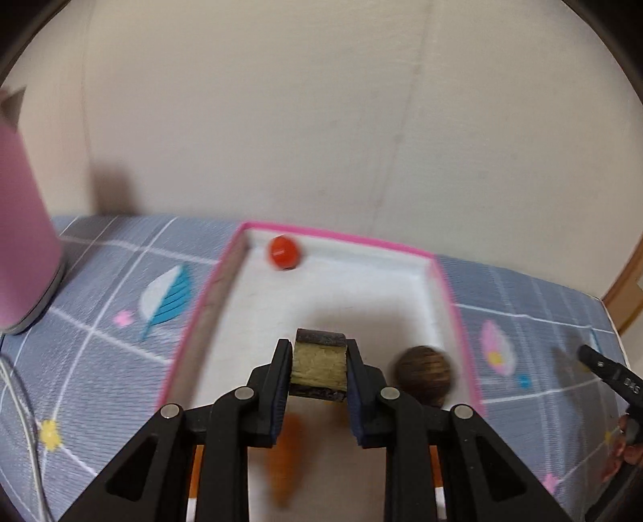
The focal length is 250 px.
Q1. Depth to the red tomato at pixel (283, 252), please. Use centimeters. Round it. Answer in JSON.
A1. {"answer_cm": 23}

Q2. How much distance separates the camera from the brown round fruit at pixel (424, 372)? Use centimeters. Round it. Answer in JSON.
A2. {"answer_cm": 15}

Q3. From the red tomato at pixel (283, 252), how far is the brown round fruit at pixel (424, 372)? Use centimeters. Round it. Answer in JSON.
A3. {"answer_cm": 16}

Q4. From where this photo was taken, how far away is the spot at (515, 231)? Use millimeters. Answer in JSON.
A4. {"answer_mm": 260}

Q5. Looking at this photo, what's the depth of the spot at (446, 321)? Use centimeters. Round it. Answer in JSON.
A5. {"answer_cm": 20}

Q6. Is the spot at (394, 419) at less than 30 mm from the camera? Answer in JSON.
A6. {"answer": false}

